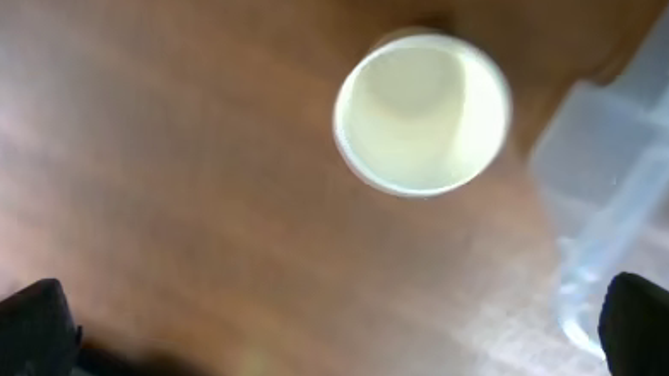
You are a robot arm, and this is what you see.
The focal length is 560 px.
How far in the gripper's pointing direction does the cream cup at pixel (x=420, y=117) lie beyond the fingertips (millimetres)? 224 millimetres.
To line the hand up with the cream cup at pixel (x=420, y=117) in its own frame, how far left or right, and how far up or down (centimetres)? 4.5 centimetres to the right and 7.6 centimetres down.
